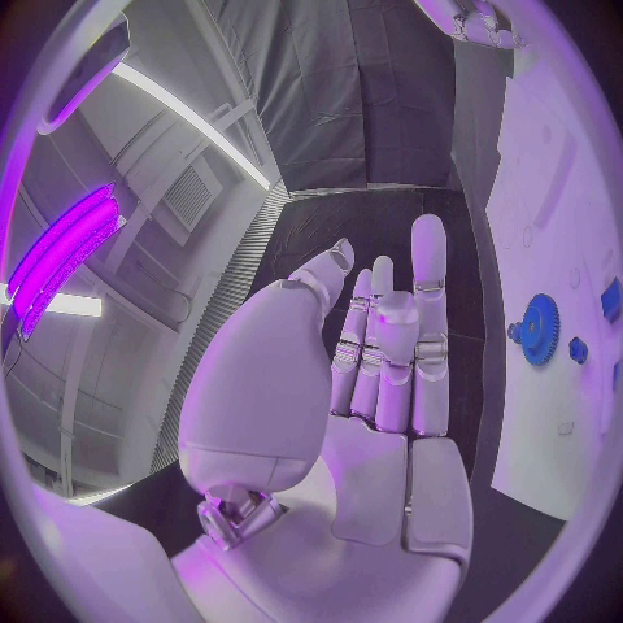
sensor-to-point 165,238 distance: 1154 millimeters
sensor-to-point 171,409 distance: 1086 millimeters
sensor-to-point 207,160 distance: 1350 millimeters
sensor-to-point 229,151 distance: 1150 millimeters
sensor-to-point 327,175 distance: 1126 millimeters
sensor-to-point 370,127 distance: 762 millimeters
